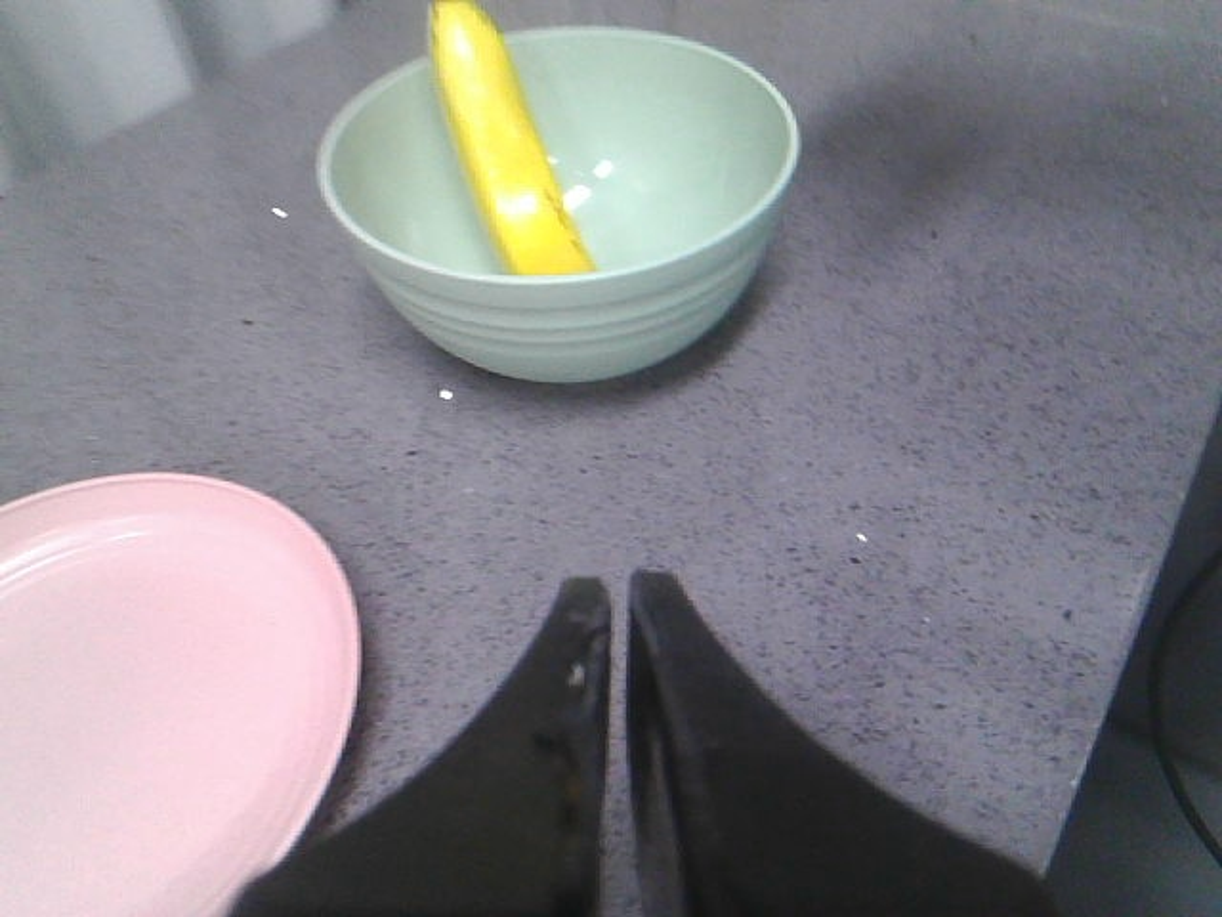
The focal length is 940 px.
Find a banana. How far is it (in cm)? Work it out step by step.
Pixel: (503, 153)
Opposite edges: (459, 156), (535, 126)
Size in pixels = √((535 - 459)² + (156 - 126)²) = 82 px
Physical size ≈ 3.7 cm
Distance from the camera = focal length · physical size / size in pixels = 940 · 3.7 / 82 = 42.4 cm
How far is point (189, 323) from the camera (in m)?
0.46
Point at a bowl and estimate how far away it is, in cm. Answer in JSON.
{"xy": [673, 142], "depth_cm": 46.2}
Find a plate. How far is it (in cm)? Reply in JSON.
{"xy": [180, 635], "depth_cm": 33.4}
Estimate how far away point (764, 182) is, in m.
0.40
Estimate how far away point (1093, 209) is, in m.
0.50
